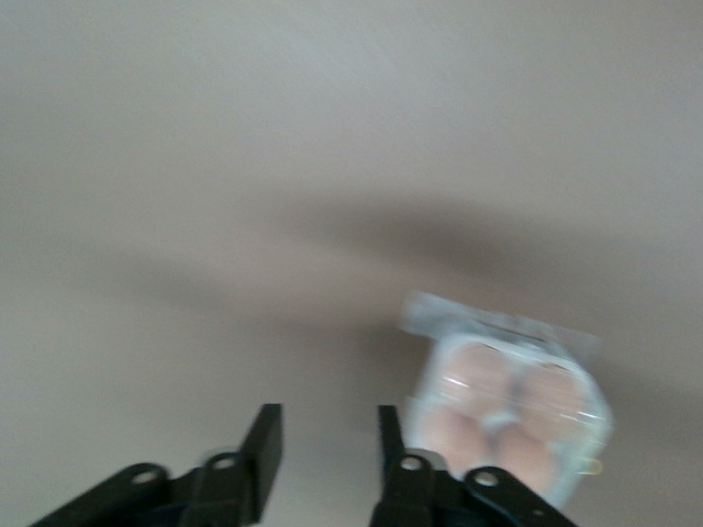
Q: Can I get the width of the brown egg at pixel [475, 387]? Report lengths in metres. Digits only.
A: 0.042
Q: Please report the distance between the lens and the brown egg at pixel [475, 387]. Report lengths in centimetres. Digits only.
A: 26.7
